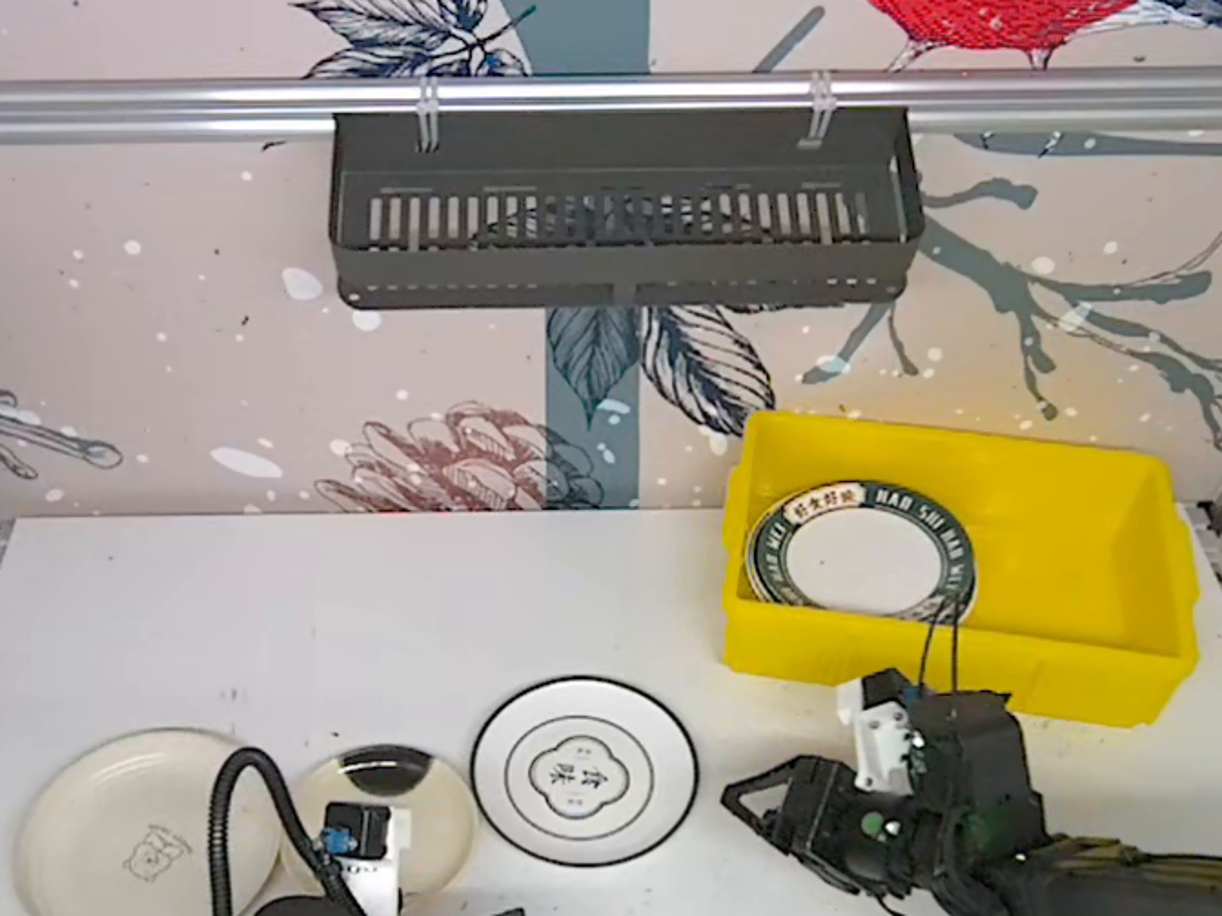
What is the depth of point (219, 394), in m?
1.19
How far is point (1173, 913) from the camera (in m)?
0.61
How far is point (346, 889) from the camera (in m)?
0.74
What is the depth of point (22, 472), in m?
1.26
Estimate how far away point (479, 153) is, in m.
0.98
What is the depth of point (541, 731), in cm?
108.7
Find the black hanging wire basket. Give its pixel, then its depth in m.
(611, 221), 1.085 m
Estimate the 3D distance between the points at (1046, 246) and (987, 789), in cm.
54.5
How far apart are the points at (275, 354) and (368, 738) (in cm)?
33.7
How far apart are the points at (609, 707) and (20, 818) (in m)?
0.47
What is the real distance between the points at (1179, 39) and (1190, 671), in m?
0.47
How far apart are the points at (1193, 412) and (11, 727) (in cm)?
108.1
